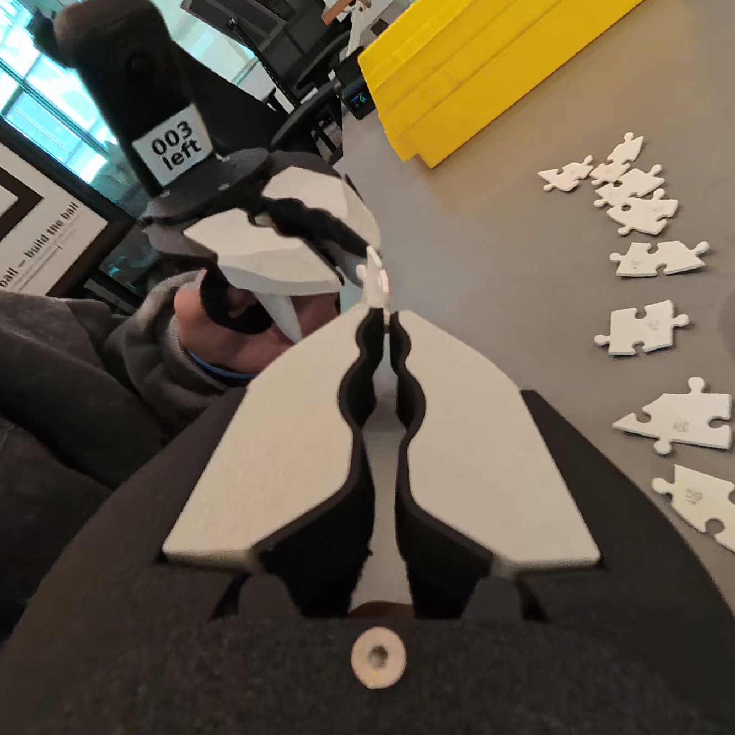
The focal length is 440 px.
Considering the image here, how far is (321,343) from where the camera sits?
108mm

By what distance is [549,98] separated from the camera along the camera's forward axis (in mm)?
392

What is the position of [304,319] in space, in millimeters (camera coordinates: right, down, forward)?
(-36, -29, 261)

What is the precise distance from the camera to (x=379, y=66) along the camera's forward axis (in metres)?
0.568

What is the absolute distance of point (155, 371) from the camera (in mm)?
352

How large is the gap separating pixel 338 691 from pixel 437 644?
0.038ft

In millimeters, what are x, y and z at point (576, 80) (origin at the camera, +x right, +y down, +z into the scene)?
(188, -258, 380)

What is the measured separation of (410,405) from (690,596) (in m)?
0.055

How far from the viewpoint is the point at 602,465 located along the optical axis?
0.077 m

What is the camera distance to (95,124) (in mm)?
4279

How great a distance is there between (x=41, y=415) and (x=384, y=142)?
0.542m

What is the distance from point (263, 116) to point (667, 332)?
1.485 meters

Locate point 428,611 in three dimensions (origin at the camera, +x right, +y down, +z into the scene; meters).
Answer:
(0.028, 0.109, 0.203)

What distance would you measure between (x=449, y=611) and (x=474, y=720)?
0.547 feet

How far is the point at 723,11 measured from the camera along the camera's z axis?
0.990 feet

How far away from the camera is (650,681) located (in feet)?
0.157

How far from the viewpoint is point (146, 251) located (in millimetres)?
3867
